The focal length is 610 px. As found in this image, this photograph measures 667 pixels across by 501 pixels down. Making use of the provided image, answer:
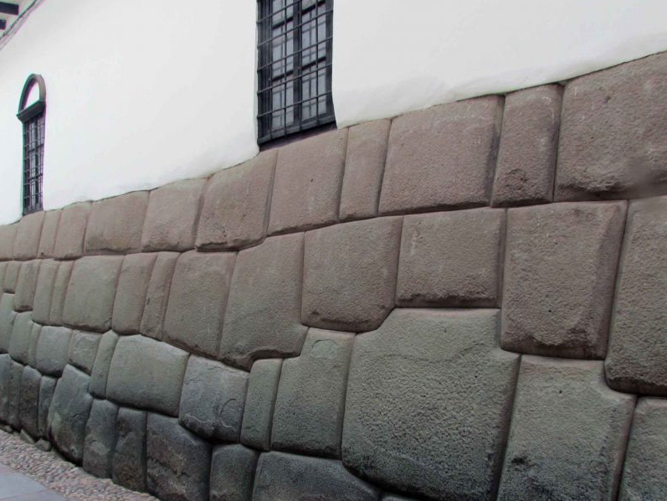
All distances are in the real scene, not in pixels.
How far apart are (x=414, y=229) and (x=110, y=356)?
2920mm

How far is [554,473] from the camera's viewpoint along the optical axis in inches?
80.6

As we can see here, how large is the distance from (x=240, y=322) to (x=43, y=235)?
3512 mm

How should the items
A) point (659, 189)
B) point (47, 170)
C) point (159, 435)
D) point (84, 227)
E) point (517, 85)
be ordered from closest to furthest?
point (659, 189) → point (517, 85) → point (159, 435) → point (84, 227) → point (47, 170)

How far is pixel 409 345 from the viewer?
2.56m

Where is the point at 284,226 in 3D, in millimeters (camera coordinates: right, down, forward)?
(-265, -126, 3320)

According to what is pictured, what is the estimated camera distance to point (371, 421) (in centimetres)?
263

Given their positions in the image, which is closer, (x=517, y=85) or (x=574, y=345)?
(x=574, y=345)

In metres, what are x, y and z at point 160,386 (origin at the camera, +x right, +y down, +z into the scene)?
(-1.15, 0.90, 3.96)

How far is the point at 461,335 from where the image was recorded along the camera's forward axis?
7.88 ft

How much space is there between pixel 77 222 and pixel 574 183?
4.51 metres

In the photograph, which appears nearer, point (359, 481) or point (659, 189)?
point (659, 189)

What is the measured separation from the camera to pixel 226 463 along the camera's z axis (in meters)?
3.38

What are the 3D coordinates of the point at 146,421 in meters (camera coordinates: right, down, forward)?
(-1.28, 1.17, 4.06)

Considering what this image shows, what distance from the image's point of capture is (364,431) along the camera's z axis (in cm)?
265

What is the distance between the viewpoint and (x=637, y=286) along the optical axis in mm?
1998

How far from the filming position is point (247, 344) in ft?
11.1

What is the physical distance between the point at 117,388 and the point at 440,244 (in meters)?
2.89

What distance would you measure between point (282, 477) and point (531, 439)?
4.52 feet

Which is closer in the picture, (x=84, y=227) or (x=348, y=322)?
(x=348, y=322)

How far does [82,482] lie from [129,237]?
187 centimetres

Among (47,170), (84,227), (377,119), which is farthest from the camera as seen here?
(47,170)

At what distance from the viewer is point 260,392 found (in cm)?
322
